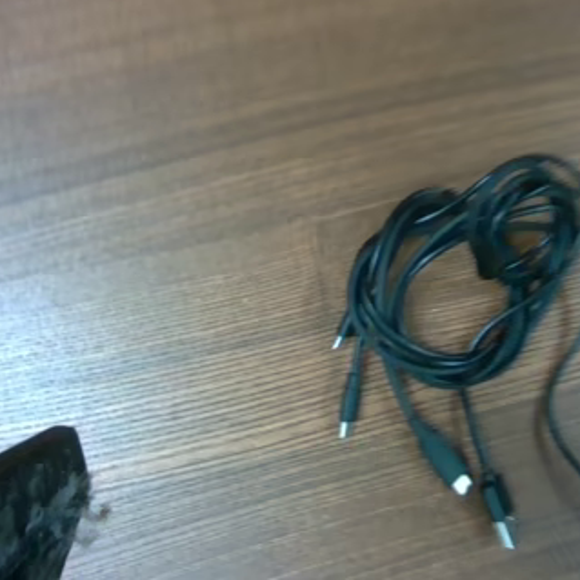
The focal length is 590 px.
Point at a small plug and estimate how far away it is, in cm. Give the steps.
Pixel: (493, 490)
Opposite edges: (486, 473), (514, 544)
Size in pixels = sqrt((514 - 486)^2 + (544 - 473)^2) = 76 px
True size: about 3.4 cm
Depth = focal length * true size / size in pixels = 590 * 3.4 / 76 = 26.4 cm
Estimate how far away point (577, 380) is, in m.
0.280
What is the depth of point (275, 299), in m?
0.276
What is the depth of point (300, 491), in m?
0.261
